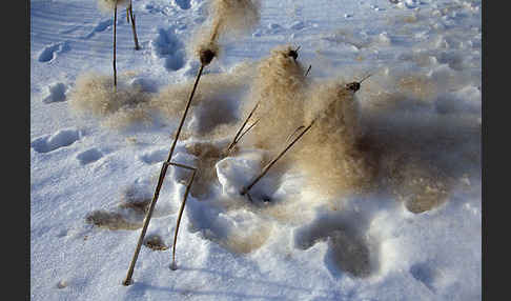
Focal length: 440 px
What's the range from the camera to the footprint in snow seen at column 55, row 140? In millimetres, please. 987 mm
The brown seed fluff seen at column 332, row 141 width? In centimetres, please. 11.3 cm
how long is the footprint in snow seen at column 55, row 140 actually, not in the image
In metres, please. 0.110 m
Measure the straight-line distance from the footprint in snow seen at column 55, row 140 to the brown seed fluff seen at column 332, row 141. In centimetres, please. 62.0 cm
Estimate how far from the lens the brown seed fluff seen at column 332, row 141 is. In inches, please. 30.4 in
